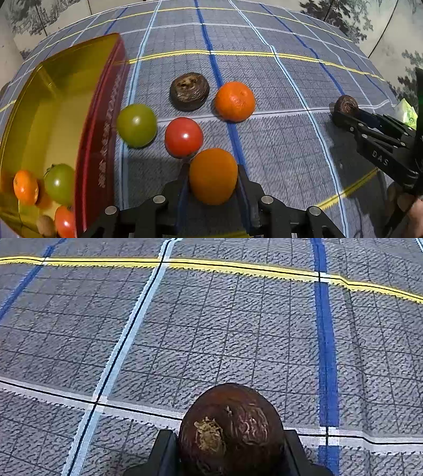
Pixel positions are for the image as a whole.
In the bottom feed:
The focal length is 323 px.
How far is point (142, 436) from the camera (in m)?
0.13
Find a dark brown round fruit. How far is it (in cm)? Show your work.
Pixel: (232, 445)
Opposite edges: (181, 424), (283, 451)
Size in the image = sqrt((283 - 181)^2 + (451 - 424)^2) = 106 px
Real size: about 3.5 cm
Depth = focal length * real size / size in the image = 323 * 3.5 / 106 = 10.7 cm
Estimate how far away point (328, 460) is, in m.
0.12
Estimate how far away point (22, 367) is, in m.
0.15
